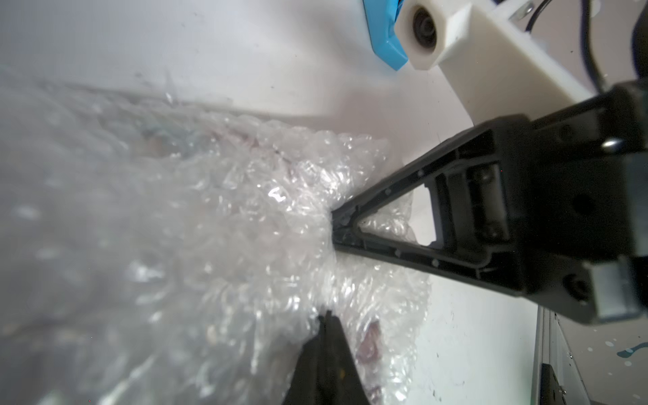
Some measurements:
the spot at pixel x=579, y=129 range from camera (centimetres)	7.4
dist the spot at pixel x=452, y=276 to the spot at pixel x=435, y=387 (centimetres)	14.5
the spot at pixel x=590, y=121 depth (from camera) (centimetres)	7.1
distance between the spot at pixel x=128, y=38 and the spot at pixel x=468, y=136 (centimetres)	14.3
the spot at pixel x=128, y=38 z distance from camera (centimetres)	9.4
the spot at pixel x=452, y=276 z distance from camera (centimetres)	9.4
